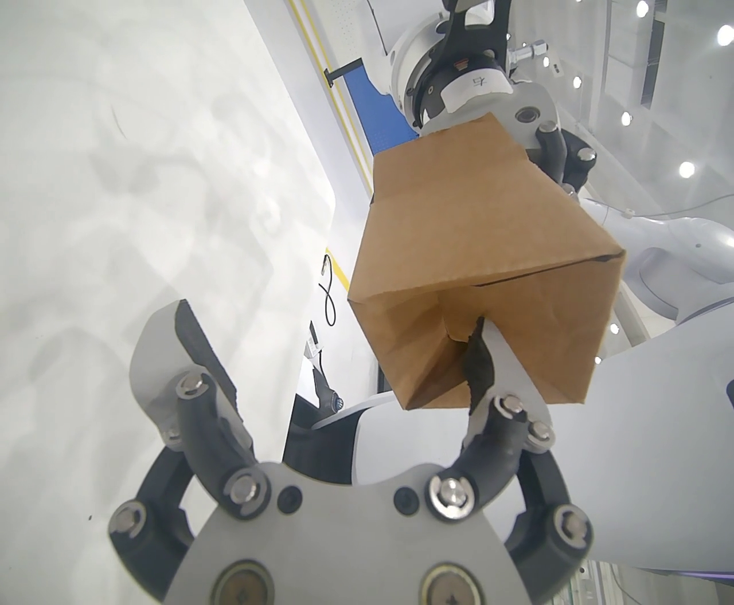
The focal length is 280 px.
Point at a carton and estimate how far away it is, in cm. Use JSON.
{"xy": [481, 228], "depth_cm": 9.0}
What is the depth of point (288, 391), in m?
0.345
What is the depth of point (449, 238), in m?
0.093
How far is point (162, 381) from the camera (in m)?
0.083
